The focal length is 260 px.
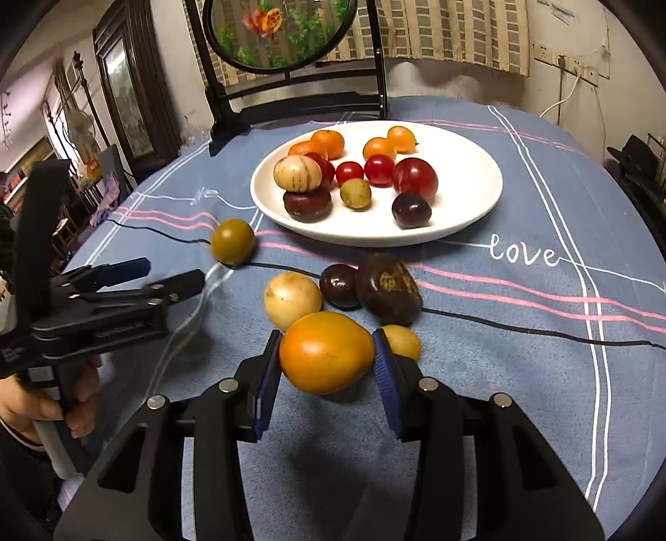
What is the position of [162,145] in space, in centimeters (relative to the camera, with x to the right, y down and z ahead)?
(-100.6, -76.0, 115.6)

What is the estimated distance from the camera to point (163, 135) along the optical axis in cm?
112.3

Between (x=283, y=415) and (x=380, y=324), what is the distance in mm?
81

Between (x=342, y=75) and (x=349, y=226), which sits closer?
(x=349, y=226)

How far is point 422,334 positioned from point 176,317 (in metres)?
0.188

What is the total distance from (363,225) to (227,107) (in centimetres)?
48.1

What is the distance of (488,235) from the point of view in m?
0.184

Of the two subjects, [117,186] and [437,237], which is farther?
[117,186]

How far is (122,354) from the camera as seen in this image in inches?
6.52

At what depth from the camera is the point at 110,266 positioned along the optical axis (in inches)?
6.52

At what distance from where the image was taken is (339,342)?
0.100 metres

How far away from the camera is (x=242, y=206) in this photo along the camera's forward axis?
276mm

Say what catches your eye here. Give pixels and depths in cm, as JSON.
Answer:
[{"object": "orange fruit", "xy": [327, 352], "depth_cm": 9.7}]

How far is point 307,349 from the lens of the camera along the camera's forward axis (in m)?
0.098

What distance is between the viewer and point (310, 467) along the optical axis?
4.14 inches

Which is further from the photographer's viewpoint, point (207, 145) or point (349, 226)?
point (207, 145)

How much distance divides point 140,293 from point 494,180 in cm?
28.4

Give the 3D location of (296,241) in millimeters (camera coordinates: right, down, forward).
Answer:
(-28, -25, 215)
